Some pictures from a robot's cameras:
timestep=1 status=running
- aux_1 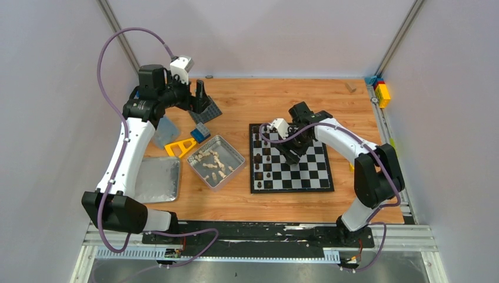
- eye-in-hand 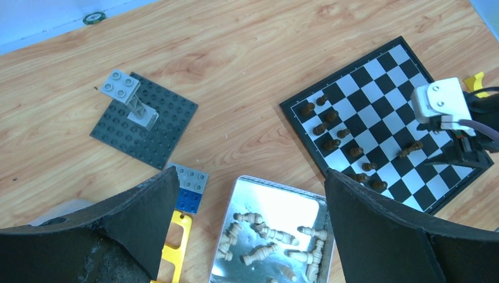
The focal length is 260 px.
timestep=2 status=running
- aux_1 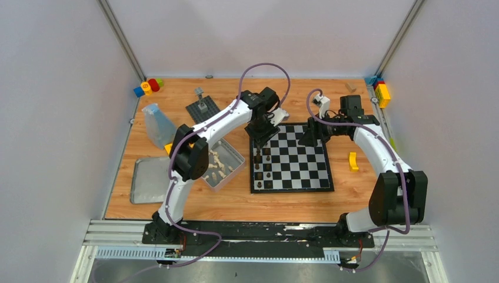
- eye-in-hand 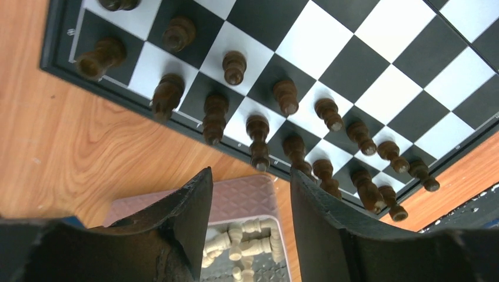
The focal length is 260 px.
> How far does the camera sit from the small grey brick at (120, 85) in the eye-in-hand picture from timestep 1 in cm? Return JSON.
{"answer_cm": 29.3}
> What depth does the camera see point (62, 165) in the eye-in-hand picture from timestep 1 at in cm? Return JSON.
{"answer_cm": 39.6}
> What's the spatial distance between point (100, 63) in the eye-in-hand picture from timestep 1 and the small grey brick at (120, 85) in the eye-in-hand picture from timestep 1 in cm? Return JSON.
{"answer_cm": 19.7}
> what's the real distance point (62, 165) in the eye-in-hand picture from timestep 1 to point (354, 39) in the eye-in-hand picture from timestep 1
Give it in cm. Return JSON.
{"answer_cm": 58.7}
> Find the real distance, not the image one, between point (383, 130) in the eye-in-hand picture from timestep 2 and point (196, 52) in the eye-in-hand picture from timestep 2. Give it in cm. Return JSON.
{"answer_cm": 15.3}
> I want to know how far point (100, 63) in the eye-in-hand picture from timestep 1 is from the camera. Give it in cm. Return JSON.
{"answer_cm": 43.8}
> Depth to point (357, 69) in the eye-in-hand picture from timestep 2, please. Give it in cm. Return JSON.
{"answer_cm": 17.1}
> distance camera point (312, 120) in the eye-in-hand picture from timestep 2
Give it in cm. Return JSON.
{"answer_cm": 19.2}
